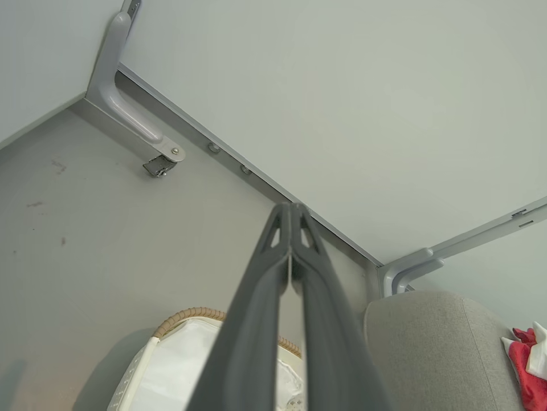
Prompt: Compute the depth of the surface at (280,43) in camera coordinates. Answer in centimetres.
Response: It's 50.3 centimetres away.

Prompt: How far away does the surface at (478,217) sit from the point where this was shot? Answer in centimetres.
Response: It's roughly 71.2 centimetres from the lens.

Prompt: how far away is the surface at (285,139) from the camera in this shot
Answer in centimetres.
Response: Maybe 64.7 centimetres.

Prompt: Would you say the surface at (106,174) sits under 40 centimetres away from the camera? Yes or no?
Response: no

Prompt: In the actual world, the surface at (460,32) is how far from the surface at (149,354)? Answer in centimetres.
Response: Best guess: 65.4 centimetres.

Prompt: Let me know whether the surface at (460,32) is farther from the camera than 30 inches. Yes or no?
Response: no

